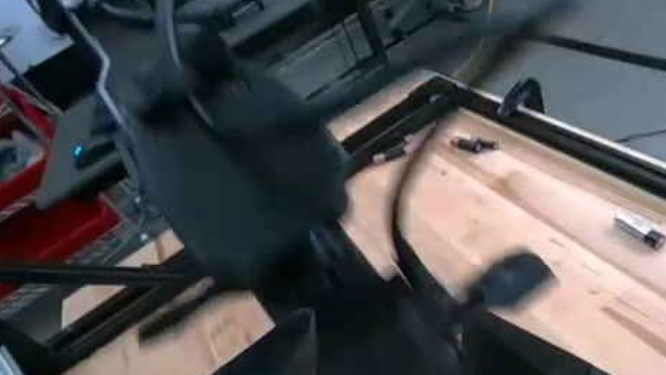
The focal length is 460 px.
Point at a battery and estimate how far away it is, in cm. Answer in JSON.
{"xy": [638, 226], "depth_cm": 45.0}
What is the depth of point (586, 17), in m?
2.45
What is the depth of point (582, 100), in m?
2.00
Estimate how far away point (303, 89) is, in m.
3.09
